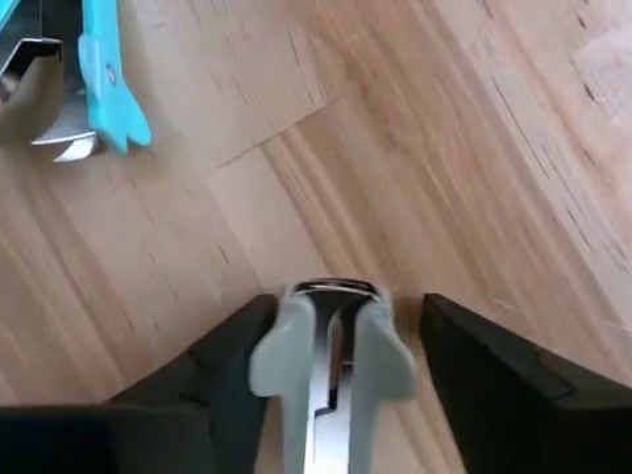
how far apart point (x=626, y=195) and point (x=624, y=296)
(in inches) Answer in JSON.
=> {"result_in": 1.0}
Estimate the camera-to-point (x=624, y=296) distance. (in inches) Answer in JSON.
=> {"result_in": 4.2}
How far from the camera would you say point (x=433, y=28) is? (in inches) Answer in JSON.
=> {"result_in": 4.4}
